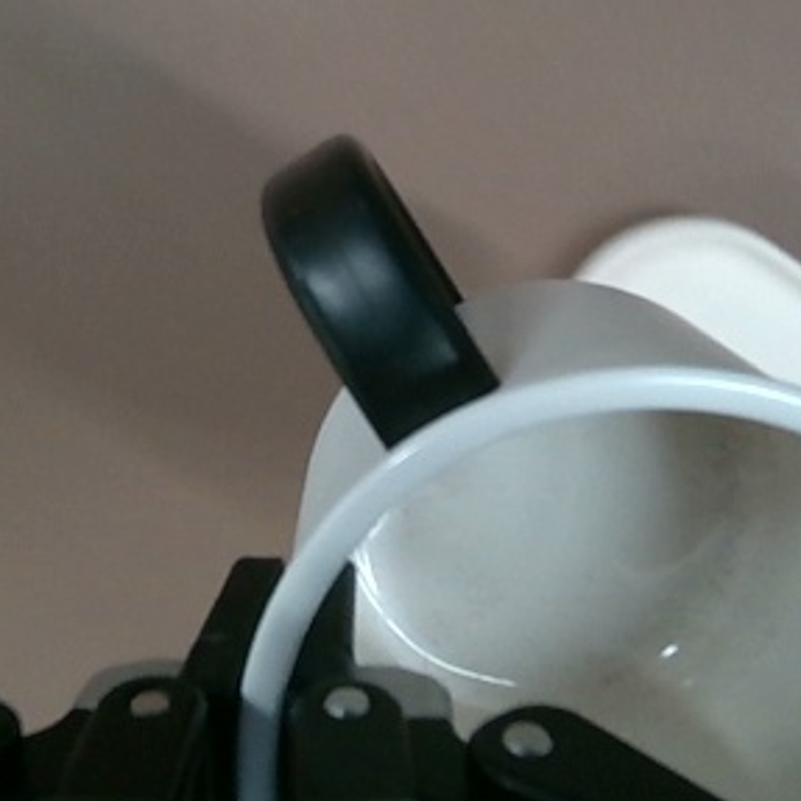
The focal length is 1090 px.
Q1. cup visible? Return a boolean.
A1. true

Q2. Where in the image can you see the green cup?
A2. I'd need a view that shows the green cup, and this one doesn't.

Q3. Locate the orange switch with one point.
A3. I can't find the orange switch in this picture.

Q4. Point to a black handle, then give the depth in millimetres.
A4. (372, 283), 123 millimetres

